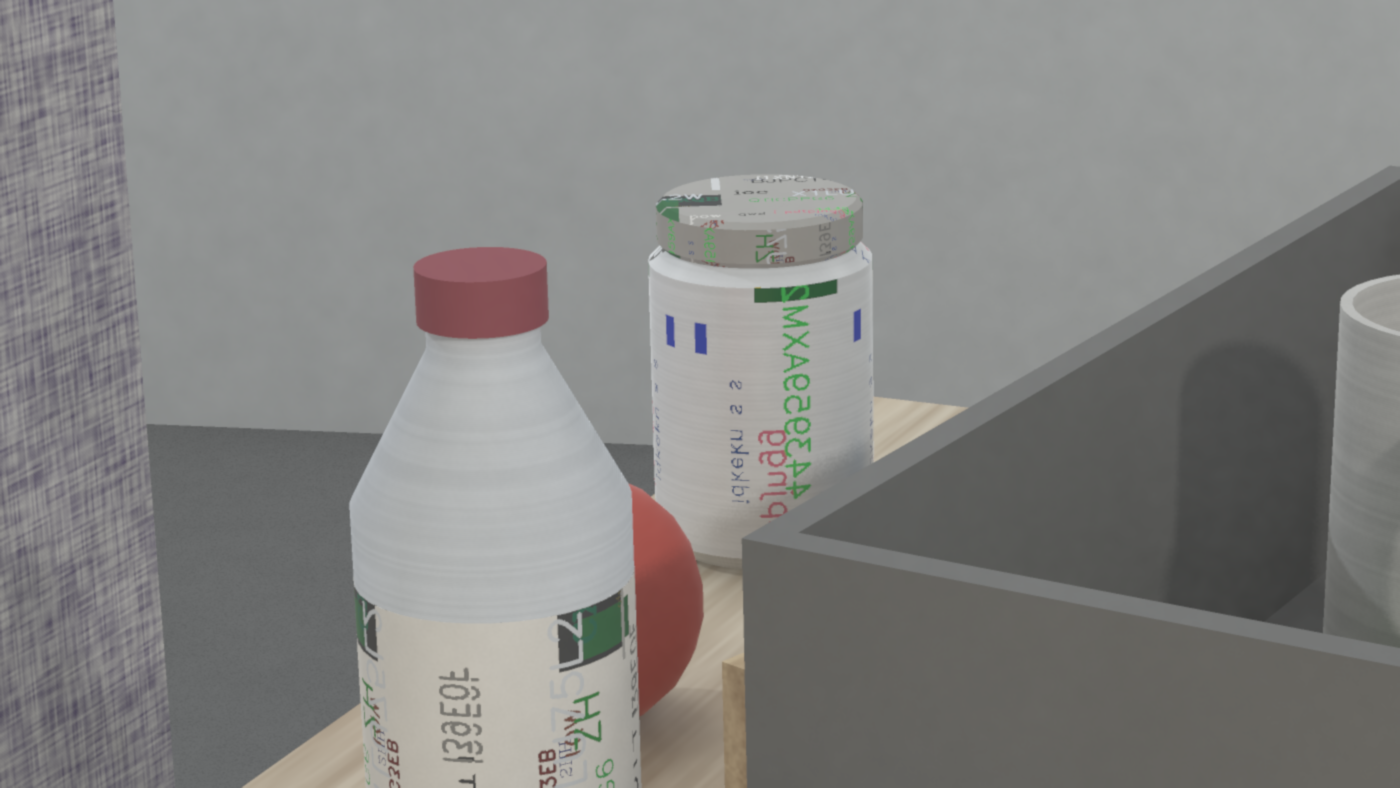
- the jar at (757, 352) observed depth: 1039mm.
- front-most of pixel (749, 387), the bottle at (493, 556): The bottle at (493, 556).
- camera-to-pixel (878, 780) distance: 746mm.
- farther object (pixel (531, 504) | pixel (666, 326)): Pixel (666, 326).
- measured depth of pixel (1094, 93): 3176mm.
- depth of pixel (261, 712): 2734mm.
